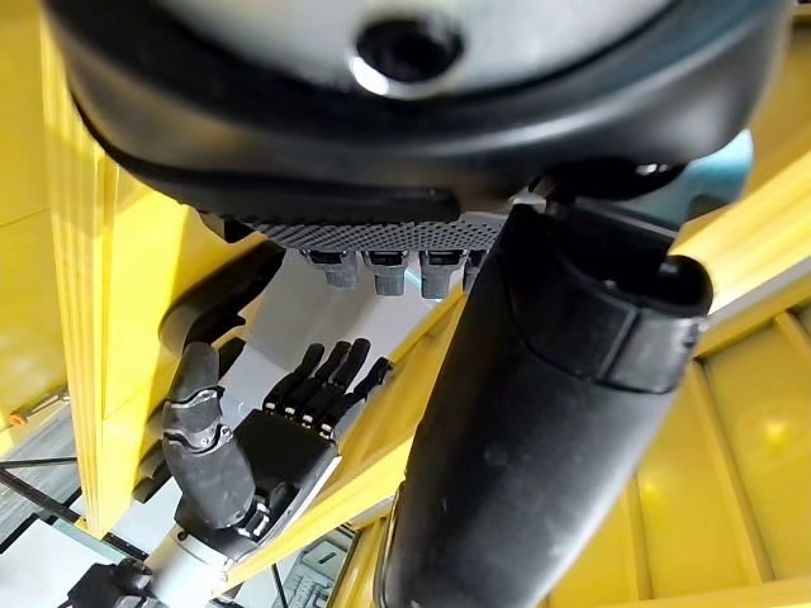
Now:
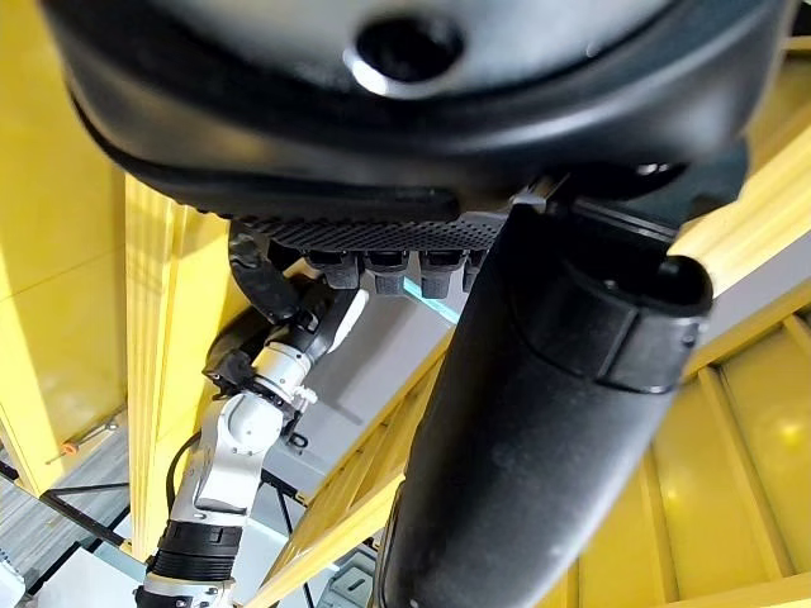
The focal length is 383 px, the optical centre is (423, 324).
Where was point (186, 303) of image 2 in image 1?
[128, 270]
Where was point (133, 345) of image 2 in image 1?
[68, 315]
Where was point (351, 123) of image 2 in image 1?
on the gripper
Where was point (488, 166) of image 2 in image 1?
on the gripper
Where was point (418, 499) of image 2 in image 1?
on the gripper
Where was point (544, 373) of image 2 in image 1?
on the gripper
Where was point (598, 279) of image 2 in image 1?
on the gripper
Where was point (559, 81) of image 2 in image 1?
on the gripper
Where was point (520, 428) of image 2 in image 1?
on the gripper
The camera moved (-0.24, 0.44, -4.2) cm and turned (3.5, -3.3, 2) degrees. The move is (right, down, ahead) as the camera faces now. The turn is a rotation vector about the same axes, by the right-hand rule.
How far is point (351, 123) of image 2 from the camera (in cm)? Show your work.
In image 1: it moves with the camera, so can't triangulate
Depth by eye ≈ 4.8 cm
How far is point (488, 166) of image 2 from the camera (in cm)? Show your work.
In image 1: it moves with the camera, so can't triangulate
Depth by eye ≈ 5.2 cm
